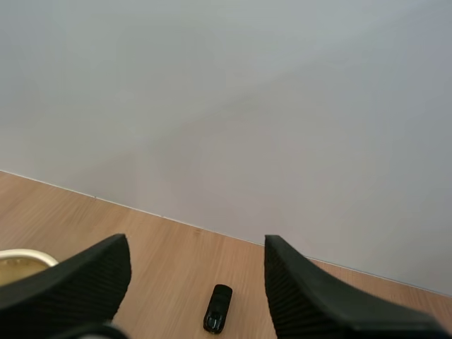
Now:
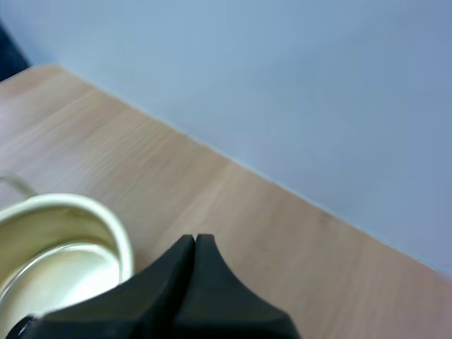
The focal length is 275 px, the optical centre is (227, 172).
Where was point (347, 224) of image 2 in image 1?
[212, 232]
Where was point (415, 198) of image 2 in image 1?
[233, 204]
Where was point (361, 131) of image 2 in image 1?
[194, 173]
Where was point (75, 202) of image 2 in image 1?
[14, 253]
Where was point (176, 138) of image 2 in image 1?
[86, 201]
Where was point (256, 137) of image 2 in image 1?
[142, 188]
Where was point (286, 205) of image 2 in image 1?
[172, 230]
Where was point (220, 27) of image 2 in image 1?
[106, 128]
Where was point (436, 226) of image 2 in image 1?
[249, 217]
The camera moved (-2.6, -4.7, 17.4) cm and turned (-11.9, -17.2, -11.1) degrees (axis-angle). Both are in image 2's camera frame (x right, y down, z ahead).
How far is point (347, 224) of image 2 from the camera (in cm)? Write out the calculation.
Same point in image 1: (212, 232)
Lens distortion: small
With the camera's turn undone = (212, 232) rotated by (11.9, 17.2, 11.1) degrees = (289, 179)
Shift in x = 289 − 347 = -58 px
Pixels from centre = 289 − 227 = 62 px
Depth = (focal length × move right − pixels from centre × move ahead) ÷ shift = (275 × (-2.6) − 62 × 17.4) ÷ (-58) = (-715 − 1078.8) ÷ (-58) = -1793.8 ÷ (-58) = 30.9 cm
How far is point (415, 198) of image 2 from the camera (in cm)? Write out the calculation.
Same point in image 1: (233, 204)
Lens distortion: small
With the camera's turn undone = (233, 204) rotated by (11.9, 17.2, 11.1) degrees = (317, 156)
Shift in x = 317 − 415 = -98 px
Pixels from centre = 317 − 227 = 90 px
Depth = (focal length × move right − pixels from centre × move ahead) ÷ shift = (275 × (-2.6) − 90 × 17.4) ÷ (-98) = (-715 − 1566) ÷ (-98) = -2281 ÷ (-98) = 23.3 cm
